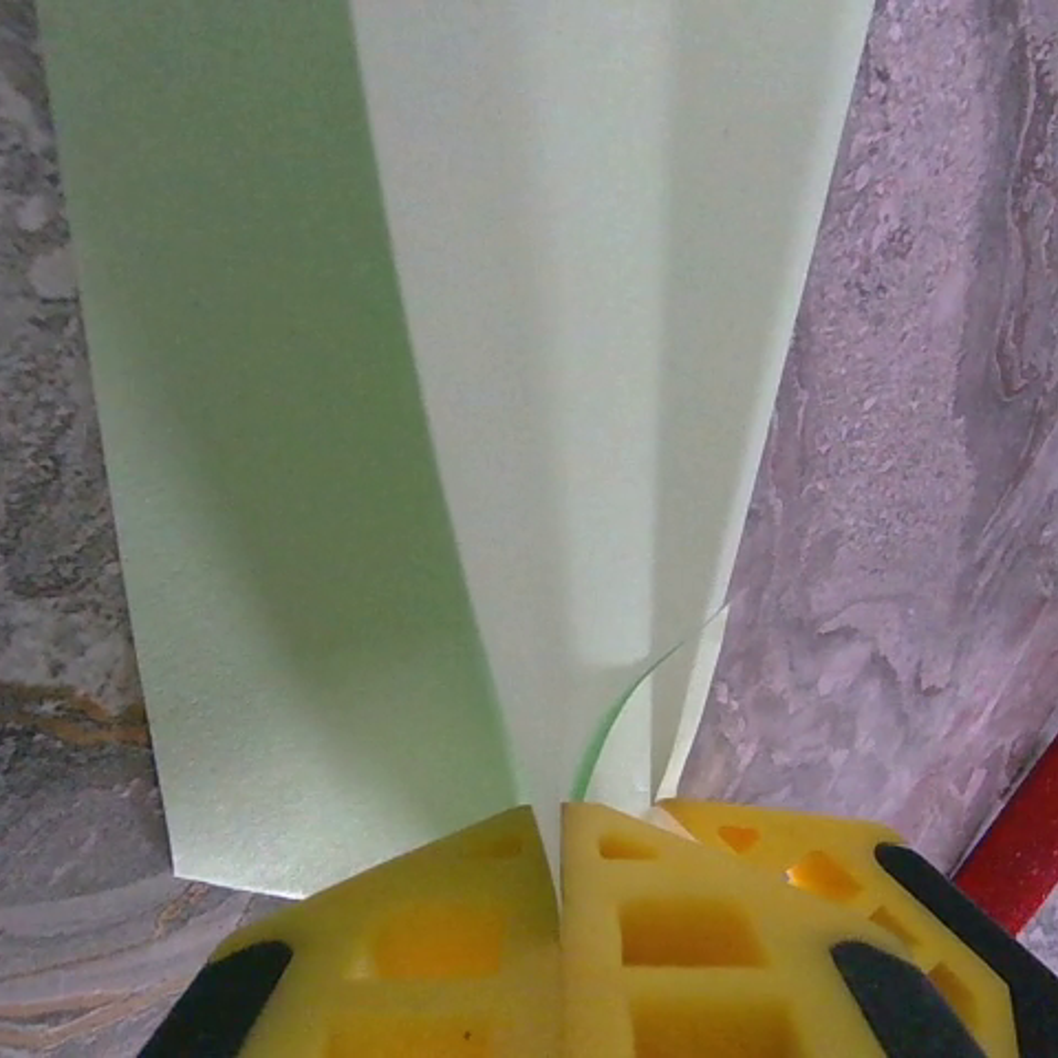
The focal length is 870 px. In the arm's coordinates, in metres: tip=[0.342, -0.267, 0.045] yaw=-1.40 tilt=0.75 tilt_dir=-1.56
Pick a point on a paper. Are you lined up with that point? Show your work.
Paper: at (441, 274)
Where the gripper would land, going straight down: (429, 739)
Error right in the picture ≈ 0.008 m
Error up in the picture ≈ 0.057 m
Picture right, in the arm's axes = (cos(yaw), sin(yaw)) = (cos(-1.40), sin(-1.40)) = (0.170, -0.985)
Picture up, in the arm's axes = (-sin(yaw), cos(yaw)) = (0.985, 0.170)
Move = error right * picture right + error up * picture up = 0.008 * (0.170, -0.985) + 0.057 * (0.985, 0.170) = (0.058, 0.002) m
Goal = tip + move = (0.342, -0.267) + (0.058, 0.002) = (0.400, -0.265) m
Length of the move = sqrt(0.058^2 + 0.002^2) = 0.058 m
Lined up (within 0.02 m)? 0.058 >= 0.02, so no
